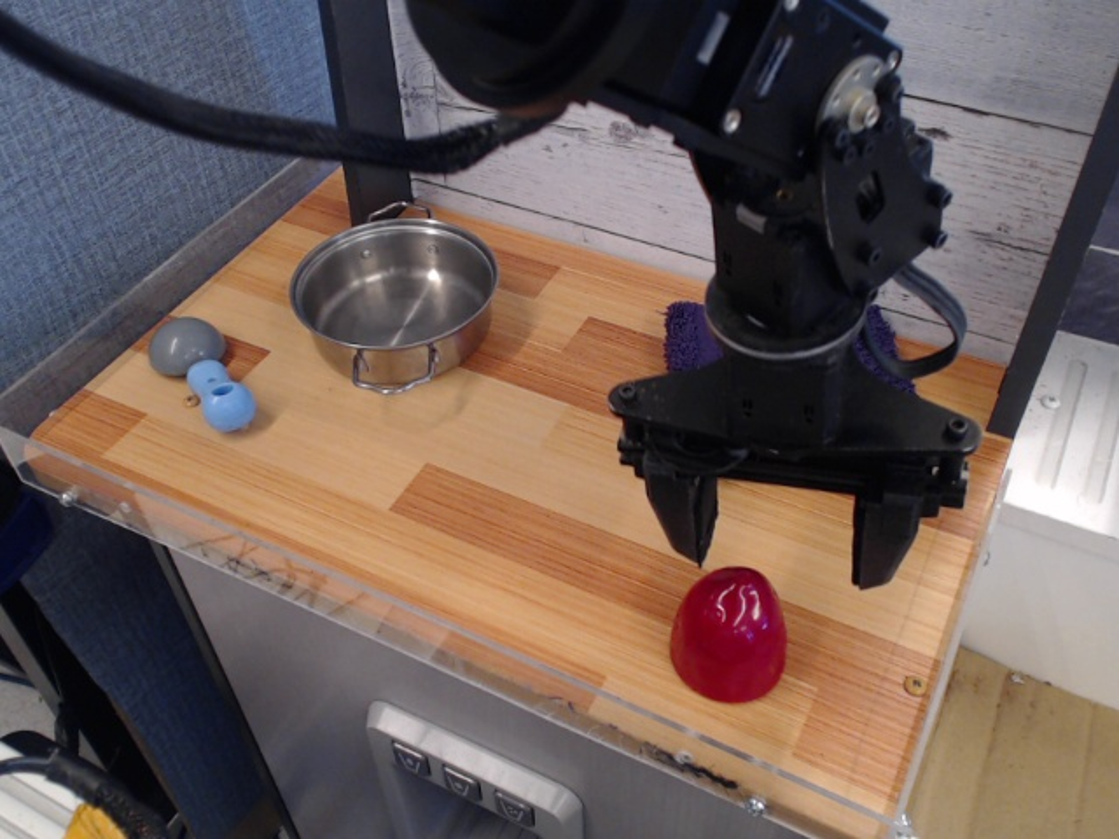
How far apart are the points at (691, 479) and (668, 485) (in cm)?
0.7
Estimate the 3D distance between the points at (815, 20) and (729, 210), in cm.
5.8
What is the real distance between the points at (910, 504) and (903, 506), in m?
0.002
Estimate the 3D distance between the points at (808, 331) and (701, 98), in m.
0.08
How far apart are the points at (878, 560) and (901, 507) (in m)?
0.03
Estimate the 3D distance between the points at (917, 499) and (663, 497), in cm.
7.4
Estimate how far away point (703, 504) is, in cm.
34.0
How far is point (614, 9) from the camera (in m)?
0.15
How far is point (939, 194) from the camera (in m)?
0.24
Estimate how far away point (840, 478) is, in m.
0.31
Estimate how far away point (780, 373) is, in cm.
27.2
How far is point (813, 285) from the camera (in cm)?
24.5
